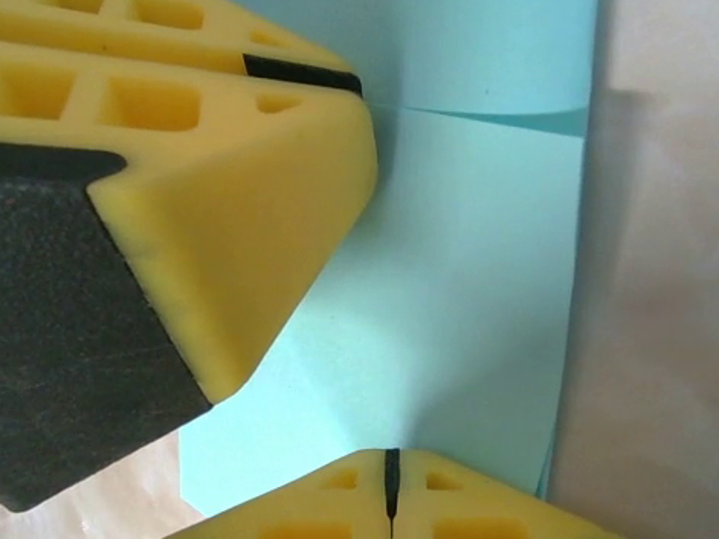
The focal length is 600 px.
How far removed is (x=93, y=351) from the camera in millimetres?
65

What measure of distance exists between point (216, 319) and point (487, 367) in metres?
0.038

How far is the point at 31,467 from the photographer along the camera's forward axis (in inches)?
2.97

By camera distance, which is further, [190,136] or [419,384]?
[419,384]

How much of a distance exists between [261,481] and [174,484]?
3.9cm

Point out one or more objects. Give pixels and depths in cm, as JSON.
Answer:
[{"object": "paper", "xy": [467, 266], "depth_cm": 8.4}]

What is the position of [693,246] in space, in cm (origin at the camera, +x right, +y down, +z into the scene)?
(3.6, -0.2, 6.3)

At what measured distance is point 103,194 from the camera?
0.053 metres

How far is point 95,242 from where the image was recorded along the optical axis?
56 mm

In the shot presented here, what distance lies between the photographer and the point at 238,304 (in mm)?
69

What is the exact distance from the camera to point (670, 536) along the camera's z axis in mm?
69

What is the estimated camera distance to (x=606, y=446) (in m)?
0.073

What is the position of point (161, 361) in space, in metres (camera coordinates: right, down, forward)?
(-0.022, 0.010, 0.068)

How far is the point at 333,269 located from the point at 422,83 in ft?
0.114

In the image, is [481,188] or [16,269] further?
[481,188]

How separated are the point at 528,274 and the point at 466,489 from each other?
2.9cm

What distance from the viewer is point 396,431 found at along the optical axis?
3.85 inches
